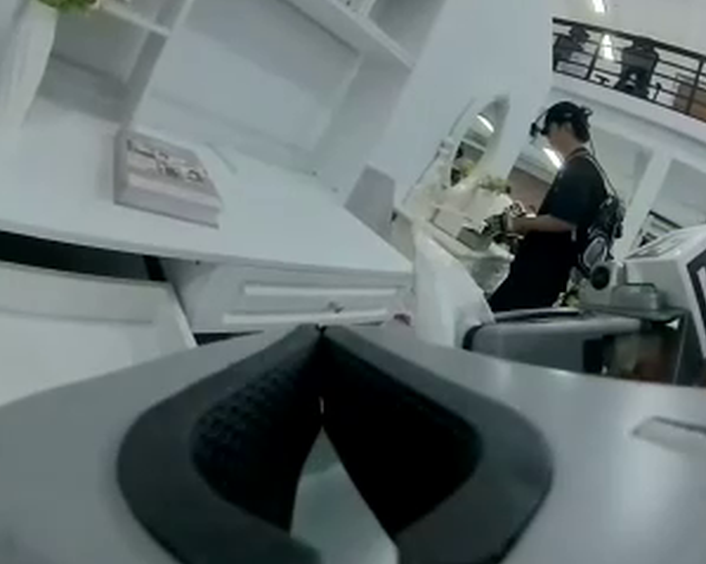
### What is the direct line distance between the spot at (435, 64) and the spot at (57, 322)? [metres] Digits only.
1.618

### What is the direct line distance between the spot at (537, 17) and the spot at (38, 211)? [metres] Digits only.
2.637

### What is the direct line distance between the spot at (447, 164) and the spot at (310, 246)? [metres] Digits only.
1.411

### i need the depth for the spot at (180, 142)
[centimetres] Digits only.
88.2

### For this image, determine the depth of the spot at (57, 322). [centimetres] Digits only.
46.9

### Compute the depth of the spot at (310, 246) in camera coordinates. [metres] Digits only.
0.739

